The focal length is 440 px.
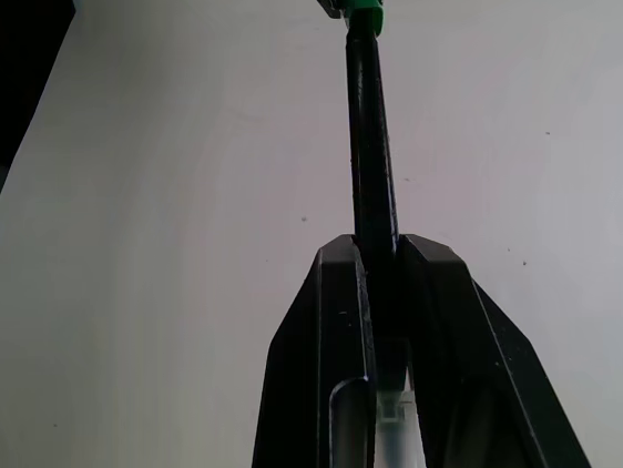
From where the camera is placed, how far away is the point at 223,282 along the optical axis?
0.18m

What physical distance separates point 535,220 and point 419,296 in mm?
162

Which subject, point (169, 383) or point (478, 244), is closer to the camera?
point (169, 383)

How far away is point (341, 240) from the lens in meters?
0.09

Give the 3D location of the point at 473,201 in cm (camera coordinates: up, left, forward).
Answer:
(1.6, -7.9, 21.1)

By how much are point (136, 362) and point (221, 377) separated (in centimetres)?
3.2

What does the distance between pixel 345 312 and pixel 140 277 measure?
136mm

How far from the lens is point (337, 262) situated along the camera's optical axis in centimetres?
7.8

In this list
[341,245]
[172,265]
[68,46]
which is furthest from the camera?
[68,46]

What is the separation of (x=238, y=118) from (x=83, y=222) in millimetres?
93

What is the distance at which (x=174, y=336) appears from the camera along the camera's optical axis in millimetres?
167

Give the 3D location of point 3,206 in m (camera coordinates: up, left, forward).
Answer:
(0.012, 0.138, 0.195)

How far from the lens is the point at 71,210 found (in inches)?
7.72

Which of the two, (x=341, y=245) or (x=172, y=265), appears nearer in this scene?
(x=341, y=245)

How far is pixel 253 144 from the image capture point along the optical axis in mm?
223

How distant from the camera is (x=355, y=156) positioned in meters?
0.10

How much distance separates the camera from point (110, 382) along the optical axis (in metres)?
0.16

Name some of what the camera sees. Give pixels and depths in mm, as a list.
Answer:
- thin dark marker (368,151): 98 mm
